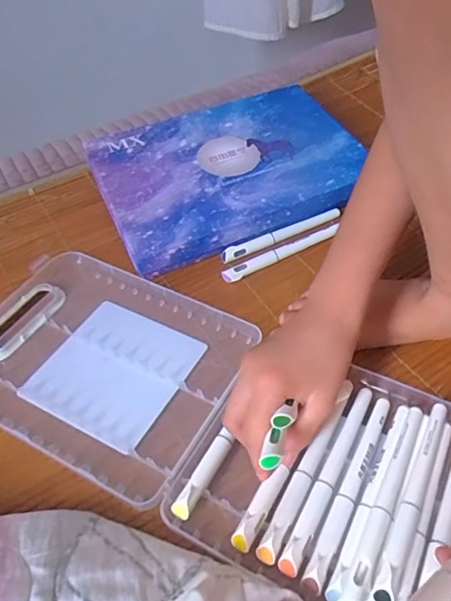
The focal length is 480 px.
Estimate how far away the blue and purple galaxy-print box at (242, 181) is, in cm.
51.1
